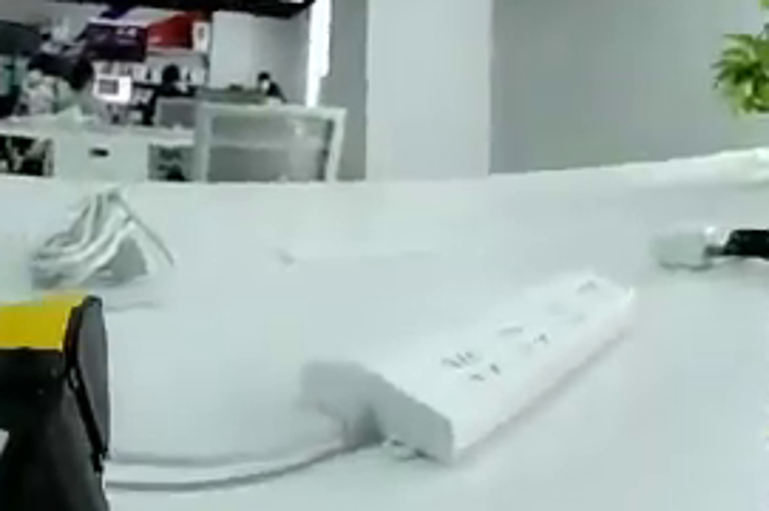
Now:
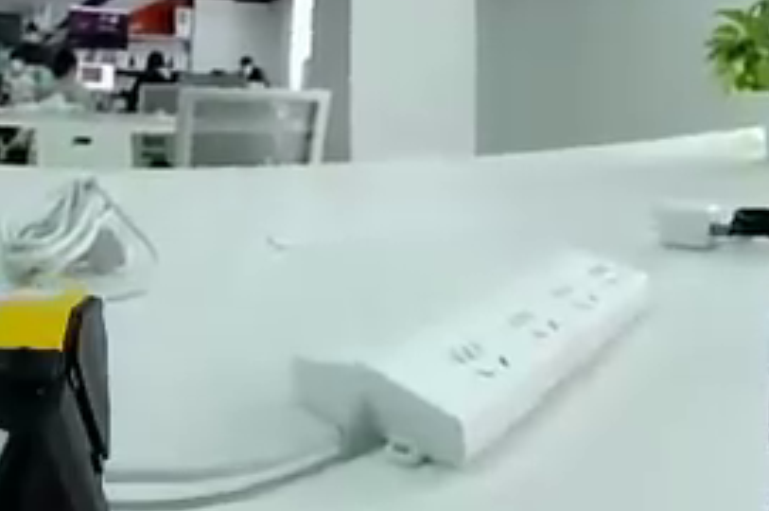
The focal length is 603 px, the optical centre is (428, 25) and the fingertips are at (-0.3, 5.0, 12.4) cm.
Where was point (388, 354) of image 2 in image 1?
[388, 359]
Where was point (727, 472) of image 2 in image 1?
[713, 479]
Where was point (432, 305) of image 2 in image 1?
[432, 315]
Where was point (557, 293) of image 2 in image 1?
[552, 308]
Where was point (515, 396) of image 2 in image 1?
[504, 400]
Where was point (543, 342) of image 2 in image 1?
[533, 352]
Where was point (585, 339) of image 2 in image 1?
[574, 351]
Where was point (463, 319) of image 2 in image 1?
[461, 329]
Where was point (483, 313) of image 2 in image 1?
[480, 324]
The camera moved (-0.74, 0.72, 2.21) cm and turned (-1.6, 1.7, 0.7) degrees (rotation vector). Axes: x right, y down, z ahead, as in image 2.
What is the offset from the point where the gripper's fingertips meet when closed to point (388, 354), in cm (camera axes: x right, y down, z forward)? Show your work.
In image 1: (388, 359)
Lens distortion: too large to triangulate
Estimated depth ≈ 21.5 cm
Right of the camera ≈ -1.6 cm
Down from the camera ≈ 13.1 cm
Offset = (right, down, depth) - fingertips = (-1.6, 13.1, 21.5) - (-0.3, 5.0, 12.4) = (-1.3, 8.1, 9.1) cm
Is that point where the fingertips would close? no
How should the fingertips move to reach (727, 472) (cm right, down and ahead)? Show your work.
In image 1: (713, 479)
Lens distortion: too large to triangulate
Estimated depth ≈ 15.0 cm
Right of the camera ≈ 10.6 cm
Down from the camera ≈ 15.9 cm
Offset = (right, down, depth) - fingertips = (10.6, 15.9, 15.0) - (-0.3, 5.0, 12.4) = (10.9, 10.9, 2.6) cm
Is that point where the fingertips would close? no
